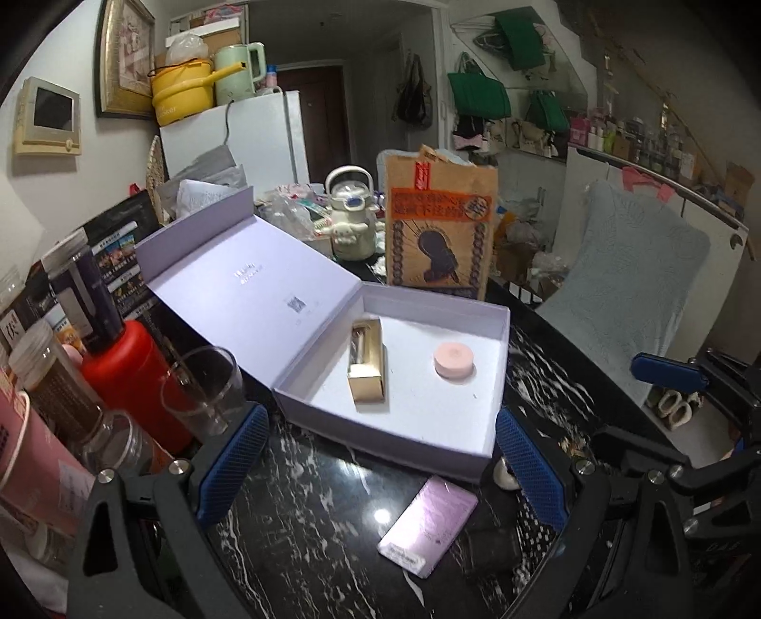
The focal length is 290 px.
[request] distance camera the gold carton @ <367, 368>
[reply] 0.313 m
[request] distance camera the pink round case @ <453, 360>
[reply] 0.347 m
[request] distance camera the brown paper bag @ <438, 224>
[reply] 0.375 m
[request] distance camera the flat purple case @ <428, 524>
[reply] 0.205 m
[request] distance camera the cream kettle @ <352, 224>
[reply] 0.540 m
